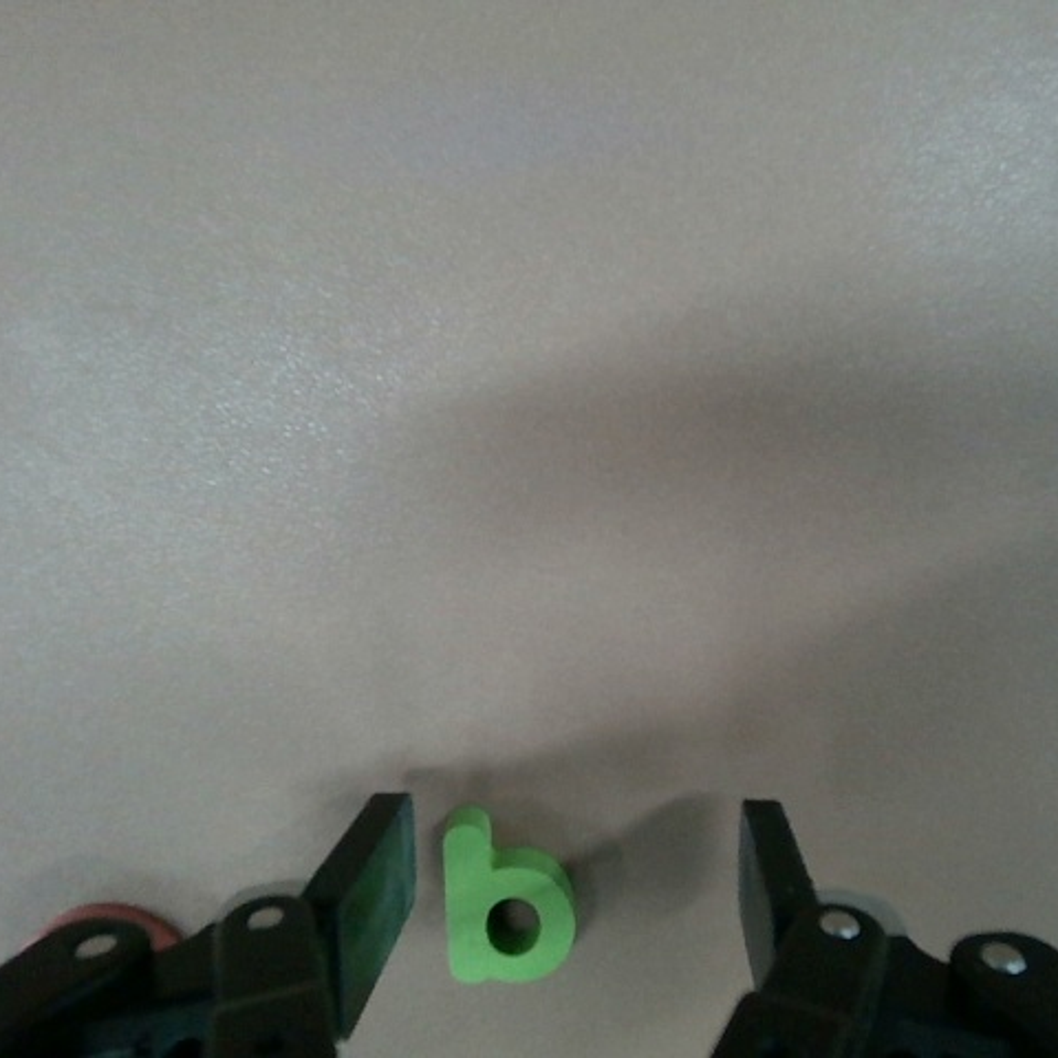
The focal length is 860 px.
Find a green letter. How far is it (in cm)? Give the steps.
Pixel: (486, 880)
Edge pixels: (447, 895), (572, 890)
Apparent size = √((572 - 447)² + (895 - 890)²) = 125 px
Actual size ≈ 2.3 cm
Depth = focal length × actual size / apparent size = 860 × 2.3 / 125 = 15.8 cm
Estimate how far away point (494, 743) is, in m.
0.16
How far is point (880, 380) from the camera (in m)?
0.16
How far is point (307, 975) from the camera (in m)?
0.10
